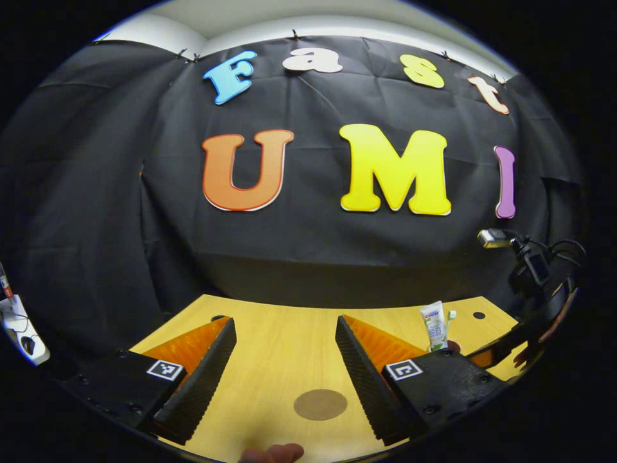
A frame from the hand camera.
Q1. Quick check: how far is the desktop at (279, 328) from the spot at (272, 240)? Reply in plain English.
A1. Close to 283 millimetres.

Q2. closest to cam between the spot at (354, 185) and the desktop at (279, 328)? Reply in plain English.
A2. The desktop at (279, 328) is nearer the lens.

Q3. Depth to the spot at (272, 240), please. Reply in plain English.
A3. It's roughly 590 millimetres from the lens.

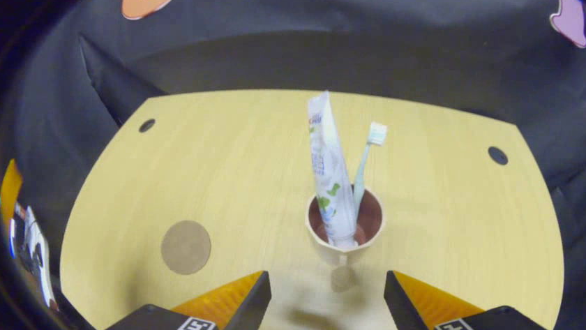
Q4. Quick check: how far is the pale green toothbrush at (359, 185) from the round brown coaster at (185, 247)? Reply in plain English.
A4. Close to 267 millimetres.

Q5. closest to cam between the round brown coaster at (185, 247) and the wooden desktop at (229, 154)? Reply in plain English.
A5. The round brown coaster is nearer the lens.

Q6. Depth to the pale green toothbrush at (359, 185), please. Reply in plain English.
A6. It's roughly 210 millimetres from the lens.

